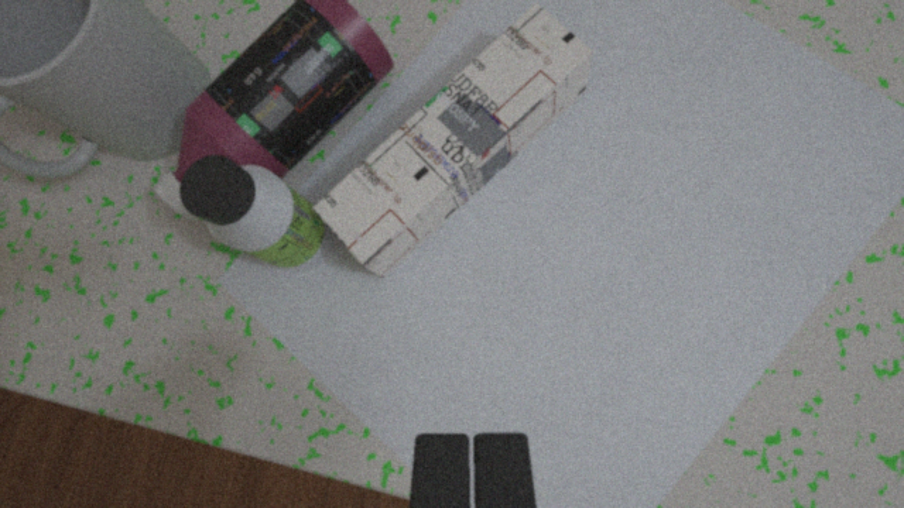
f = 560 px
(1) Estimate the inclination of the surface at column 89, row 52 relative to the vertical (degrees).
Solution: ~0°
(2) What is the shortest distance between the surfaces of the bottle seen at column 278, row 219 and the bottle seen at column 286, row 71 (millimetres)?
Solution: ~4 millimeters
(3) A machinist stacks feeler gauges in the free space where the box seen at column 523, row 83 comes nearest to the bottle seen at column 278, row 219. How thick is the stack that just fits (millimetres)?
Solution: ~5 millimeters
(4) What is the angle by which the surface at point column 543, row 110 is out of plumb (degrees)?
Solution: ~0°
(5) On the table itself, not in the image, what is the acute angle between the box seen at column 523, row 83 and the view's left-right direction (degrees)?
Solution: ~42°
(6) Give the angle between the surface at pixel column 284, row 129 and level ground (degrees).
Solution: ~58°
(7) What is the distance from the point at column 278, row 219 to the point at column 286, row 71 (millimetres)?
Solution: ~86 millimeters
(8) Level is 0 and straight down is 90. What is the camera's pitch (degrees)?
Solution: ~76°
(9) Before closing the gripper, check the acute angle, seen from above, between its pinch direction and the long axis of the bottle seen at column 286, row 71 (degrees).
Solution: ~45°
